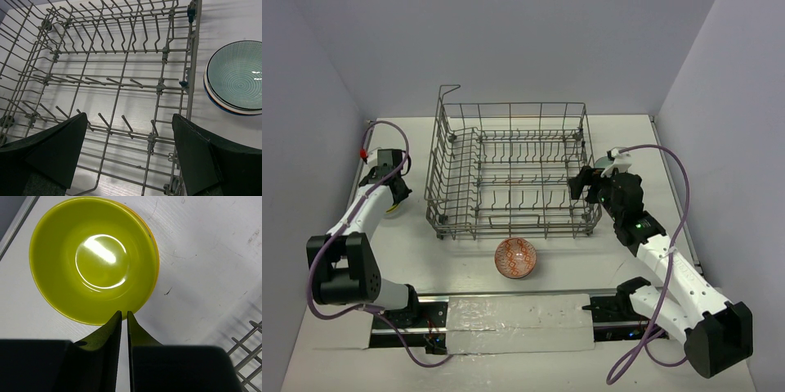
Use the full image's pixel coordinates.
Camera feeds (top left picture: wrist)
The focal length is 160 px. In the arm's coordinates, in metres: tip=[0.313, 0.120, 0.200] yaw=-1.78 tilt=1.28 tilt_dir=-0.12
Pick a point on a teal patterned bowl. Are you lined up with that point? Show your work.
Teal patterned bowl: at (237, 75)
Spot straight below the gripper: (161, 140)
Offset right in the image: about 0.143 m
Offset up in the image: about 0.099 m
Image right, in the arm's axes = (cos(yaw), sin(yaw)) = (cos(-1.78), sin(-1.78)) = (-0.208, -0.978)
Image up, in the arm's axes = (-sin(yaw), cos(yaw)) = (0.978, -0.208)
Move = offset right * image right + offset up * image up = 0.143 * (-0.208, -0.978) + 0.099 * (0.978, -0.208) = (0.067, -0.160) m
Target = tip + move = (0.313, 0.120) + (0.067, -0.160) = (0.380, -0.040) m
Length of the move = sqrt(0.067^2 + (-0.160)^2) = 0.173 m
Lined up (within 0.02 m)? 0.173 >= 0.02, so no
